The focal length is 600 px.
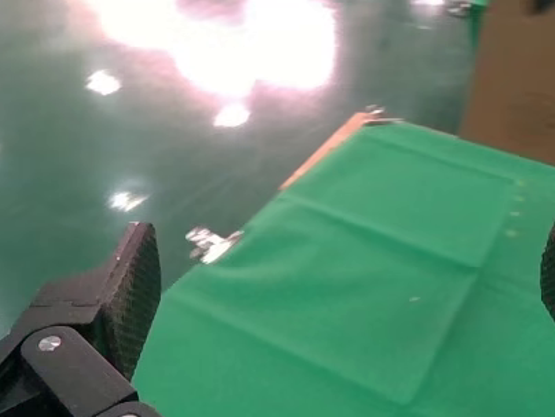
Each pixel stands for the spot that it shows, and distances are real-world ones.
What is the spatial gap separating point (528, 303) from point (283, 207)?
353 mm

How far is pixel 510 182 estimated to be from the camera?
95.8 centimetres

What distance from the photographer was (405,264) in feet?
2.580

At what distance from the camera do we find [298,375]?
0.638m

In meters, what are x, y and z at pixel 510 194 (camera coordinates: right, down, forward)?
(0.370, -0.022, 0.930)

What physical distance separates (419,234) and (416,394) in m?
0.266

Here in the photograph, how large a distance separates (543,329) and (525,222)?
21.4cm

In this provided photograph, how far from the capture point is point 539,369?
2.181 feet

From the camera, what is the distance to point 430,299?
73.9 centimetres

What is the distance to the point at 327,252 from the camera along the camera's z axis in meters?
0.790

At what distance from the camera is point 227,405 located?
0.604 metres

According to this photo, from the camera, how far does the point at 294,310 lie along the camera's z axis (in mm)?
709

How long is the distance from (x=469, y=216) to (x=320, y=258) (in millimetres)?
251

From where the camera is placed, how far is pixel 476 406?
2.046ft

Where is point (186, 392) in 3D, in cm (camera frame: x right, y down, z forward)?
(-9.2, 18.7, 61.2)

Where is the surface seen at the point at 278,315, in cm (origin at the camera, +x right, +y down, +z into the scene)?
(0.2, 12.5, 70.0)
